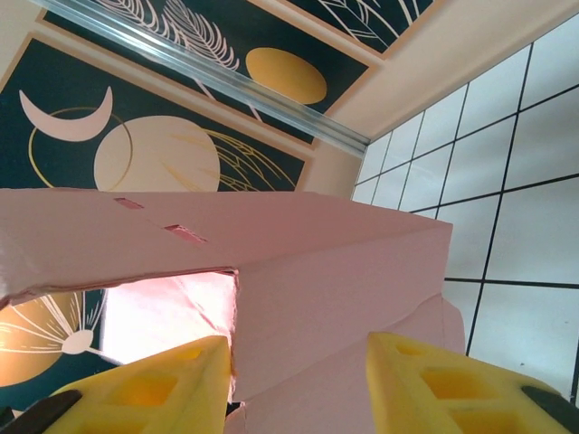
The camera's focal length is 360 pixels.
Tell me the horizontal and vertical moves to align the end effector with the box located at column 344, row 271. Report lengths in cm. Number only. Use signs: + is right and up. [+1.7, +0.0]
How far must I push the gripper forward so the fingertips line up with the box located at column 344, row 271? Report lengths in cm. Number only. 3.6
